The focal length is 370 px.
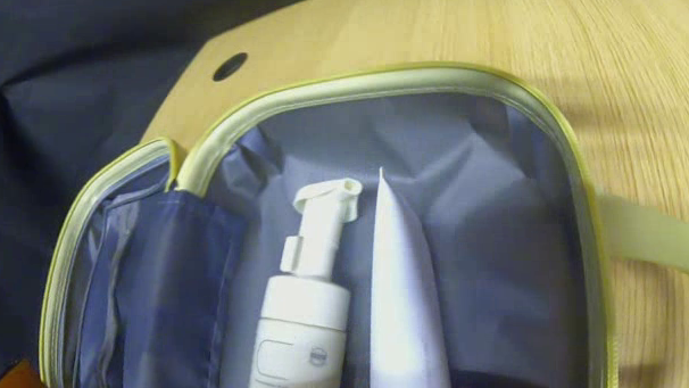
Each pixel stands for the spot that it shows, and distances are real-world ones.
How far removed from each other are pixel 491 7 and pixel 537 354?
297 millimetres

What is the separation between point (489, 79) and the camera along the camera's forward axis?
0.142 m

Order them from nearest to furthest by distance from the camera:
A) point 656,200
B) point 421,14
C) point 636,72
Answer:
1. point 656,200
2. point 636,72
3. point 421,14

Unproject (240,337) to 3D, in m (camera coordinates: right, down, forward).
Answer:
(-0.058, 0.083, 0.176)

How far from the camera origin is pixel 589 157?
0.557 ft

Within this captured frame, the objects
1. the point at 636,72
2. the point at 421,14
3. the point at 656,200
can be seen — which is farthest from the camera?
the point at 421,14

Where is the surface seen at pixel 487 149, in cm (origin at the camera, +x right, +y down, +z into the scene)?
(6.7, -2.6, 16.6)

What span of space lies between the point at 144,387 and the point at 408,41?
31.9 centimetres

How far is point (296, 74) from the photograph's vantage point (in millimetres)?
323

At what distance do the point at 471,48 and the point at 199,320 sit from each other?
0.270m

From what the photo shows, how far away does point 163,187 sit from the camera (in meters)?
0.256

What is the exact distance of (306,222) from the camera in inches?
6.90

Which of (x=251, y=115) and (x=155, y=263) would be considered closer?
(x=155, y=263)

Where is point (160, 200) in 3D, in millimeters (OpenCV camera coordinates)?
(-102, 1, 185)

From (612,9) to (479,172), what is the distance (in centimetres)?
22.6

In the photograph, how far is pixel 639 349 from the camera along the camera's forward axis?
111mm

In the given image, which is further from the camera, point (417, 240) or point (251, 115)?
point (251, 115)

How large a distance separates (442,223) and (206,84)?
35.8cm

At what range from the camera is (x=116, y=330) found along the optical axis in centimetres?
22.3

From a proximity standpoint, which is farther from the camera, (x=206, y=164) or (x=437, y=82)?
(x=206, y=164)

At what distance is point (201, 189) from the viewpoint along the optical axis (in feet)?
0.623

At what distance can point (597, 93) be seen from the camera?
7.24 inches

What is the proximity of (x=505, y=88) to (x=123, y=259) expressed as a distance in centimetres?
28.9
